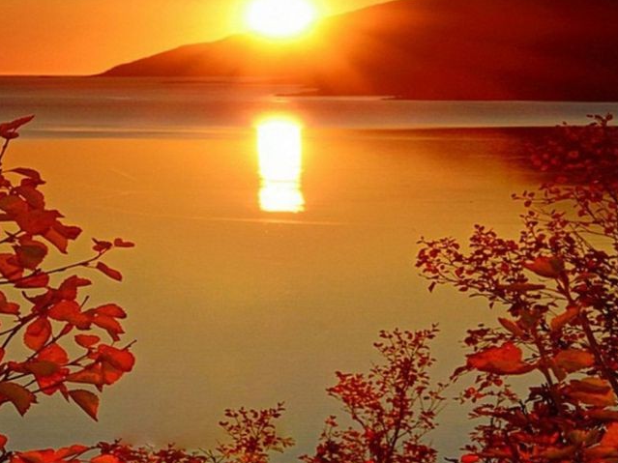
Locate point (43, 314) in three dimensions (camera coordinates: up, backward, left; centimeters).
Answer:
(-38, -609, 121)

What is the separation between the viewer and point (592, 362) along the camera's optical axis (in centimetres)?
527

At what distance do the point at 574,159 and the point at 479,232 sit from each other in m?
2.80

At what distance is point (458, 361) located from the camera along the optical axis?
71733mm

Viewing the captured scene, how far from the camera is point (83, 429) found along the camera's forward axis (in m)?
64.8

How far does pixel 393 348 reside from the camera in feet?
172

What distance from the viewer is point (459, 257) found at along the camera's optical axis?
32368mm

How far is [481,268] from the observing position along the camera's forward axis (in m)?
30.4

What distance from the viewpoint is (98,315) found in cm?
620

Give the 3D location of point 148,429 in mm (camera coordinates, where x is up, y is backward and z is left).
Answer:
(-9008, -61524, 7323)

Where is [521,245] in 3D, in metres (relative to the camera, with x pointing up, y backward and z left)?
(-0.49, -49.05, -7.41)

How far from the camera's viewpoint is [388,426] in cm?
4448

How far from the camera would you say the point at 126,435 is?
60233 millimetres

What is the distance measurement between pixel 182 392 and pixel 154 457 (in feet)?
74.1

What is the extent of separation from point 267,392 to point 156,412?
232 inches
